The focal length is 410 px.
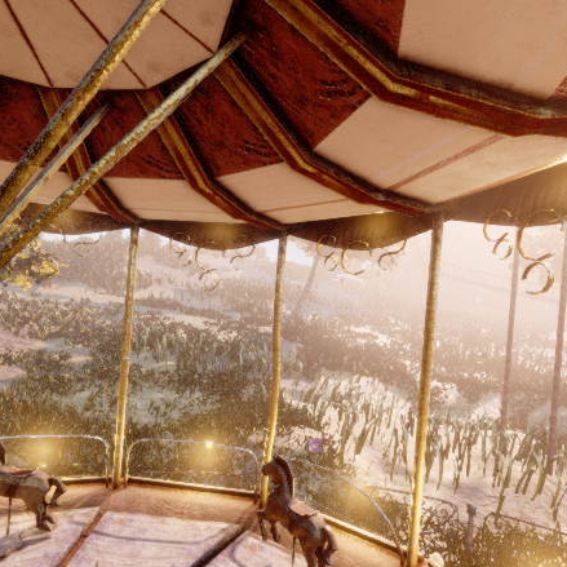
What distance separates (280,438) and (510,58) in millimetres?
9749

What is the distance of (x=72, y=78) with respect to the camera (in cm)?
314

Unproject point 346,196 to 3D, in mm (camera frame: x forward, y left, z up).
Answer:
(3373, -516, 670)

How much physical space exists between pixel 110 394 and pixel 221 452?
479 cm

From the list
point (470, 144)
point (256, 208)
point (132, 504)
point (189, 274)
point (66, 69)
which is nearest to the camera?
point (470, 144)

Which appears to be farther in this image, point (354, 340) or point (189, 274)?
point (189, 274)

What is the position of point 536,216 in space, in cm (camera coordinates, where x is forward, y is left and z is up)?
(313, -194, 50)

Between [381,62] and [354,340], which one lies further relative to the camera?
[354,340]

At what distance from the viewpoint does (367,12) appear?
1.78 metres

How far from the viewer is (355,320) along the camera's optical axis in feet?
123

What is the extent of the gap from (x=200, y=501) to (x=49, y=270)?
42.8 feet

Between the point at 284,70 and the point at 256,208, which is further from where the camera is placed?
the point at 256,208

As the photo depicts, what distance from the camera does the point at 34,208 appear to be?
533 cm

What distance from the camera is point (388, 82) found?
6.50 feet

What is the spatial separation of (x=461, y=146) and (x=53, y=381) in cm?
1339

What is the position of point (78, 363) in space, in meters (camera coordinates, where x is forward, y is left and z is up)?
(15.05, 7.32, -2.96)

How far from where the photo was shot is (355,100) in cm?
228

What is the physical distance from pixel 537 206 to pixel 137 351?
60.7ft

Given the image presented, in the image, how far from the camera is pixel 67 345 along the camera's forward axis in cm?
1874

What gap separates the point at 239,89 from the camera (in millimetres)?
2790

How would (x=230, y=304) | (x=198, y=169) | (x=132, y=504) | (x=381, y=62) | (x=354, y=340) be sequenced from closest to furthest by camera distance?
1. (x=381, y=62)
2. (x=198, y=169)
3. (x=132, y=504)
4. (x=354, y=340)
5. (x=230, y=304)

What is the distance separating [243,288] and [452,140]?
4105 centimetres

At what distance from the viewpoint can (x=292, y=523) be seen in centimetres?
352
